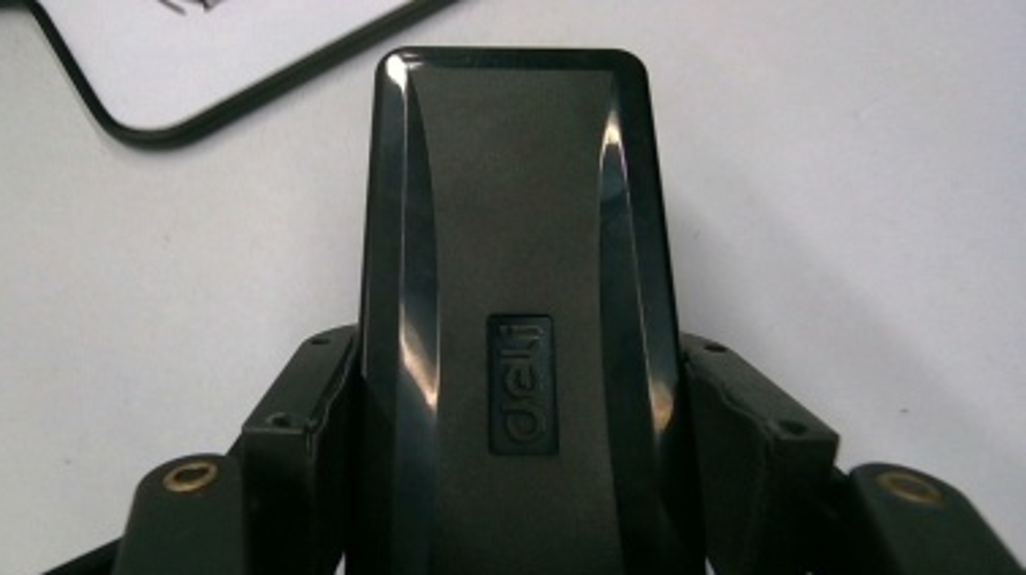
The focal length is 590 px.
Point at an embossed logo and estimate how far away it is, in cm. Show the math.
Location: (519, 334)
Opposite edges: (523, 315), (523, 454)
Apparent size = 454 - 315 = 139 px
Physical size ≈ 1.9 cm
Depth = focal length × physical size / apparent size = 590 × 1.9 / 139 = 8.1 cm
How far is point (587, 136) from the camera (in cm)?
8.9
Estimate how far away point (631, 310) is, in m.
0.08
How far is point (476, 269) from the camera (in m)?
0.08
